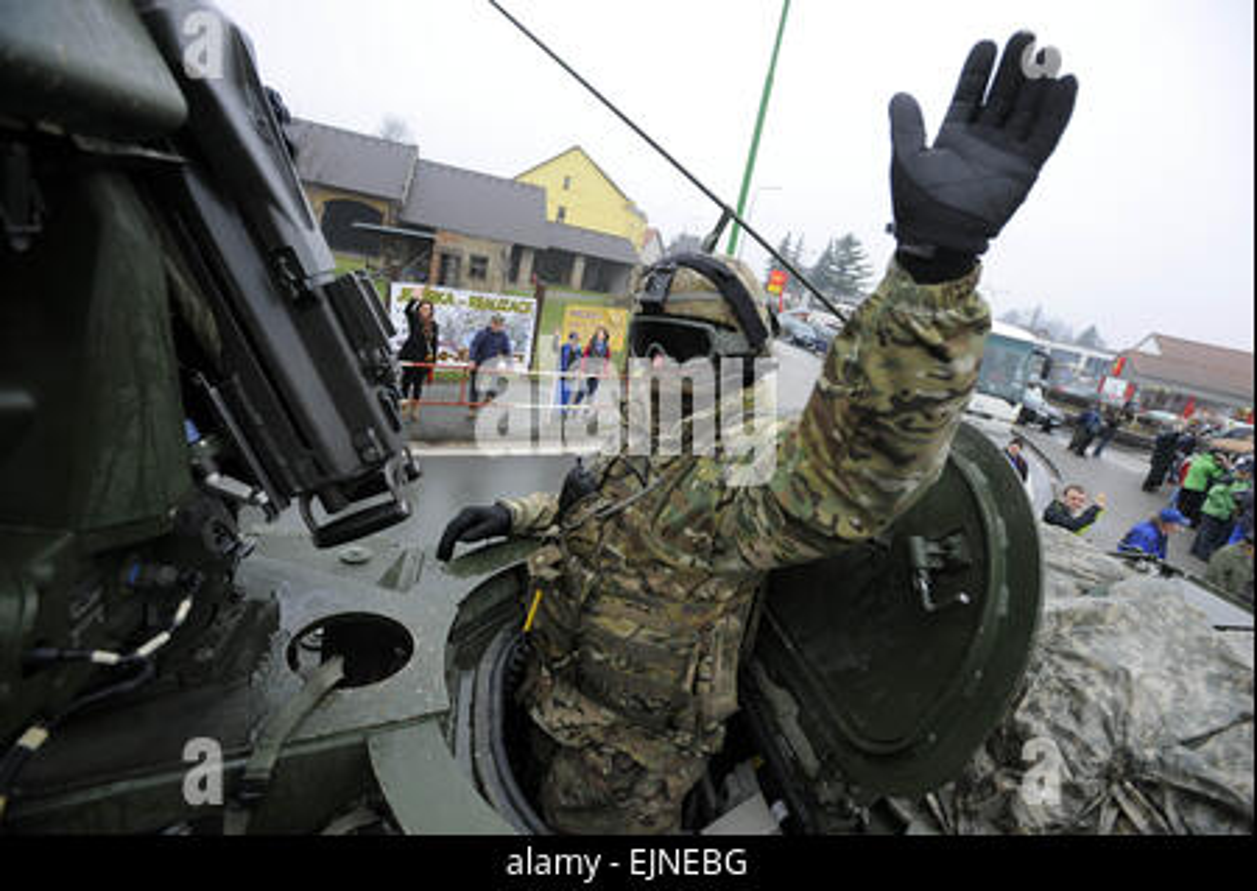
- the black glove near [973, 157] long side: 27.7 cm
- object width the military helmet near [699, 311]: 21.9 cm
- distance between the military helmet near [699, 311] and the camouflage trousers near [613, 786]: 79.9 cm
